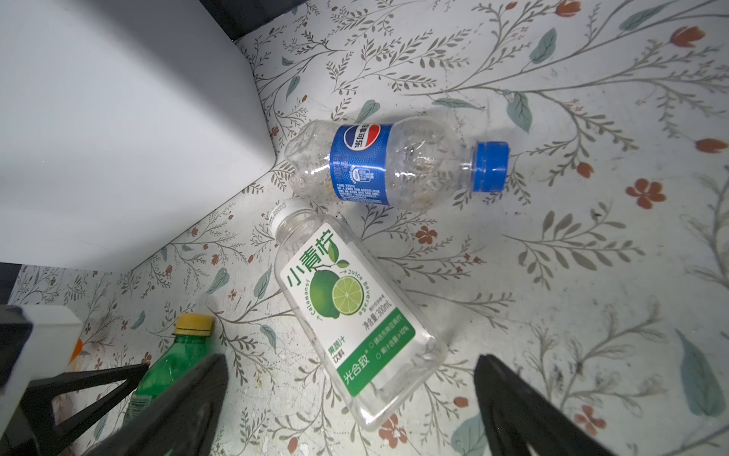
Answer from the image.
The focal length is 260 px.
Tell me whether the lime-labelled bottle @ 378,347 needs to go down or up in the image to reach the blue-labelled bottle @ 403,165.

Up

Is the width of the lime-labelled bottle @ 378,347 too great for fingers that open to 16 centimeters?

No

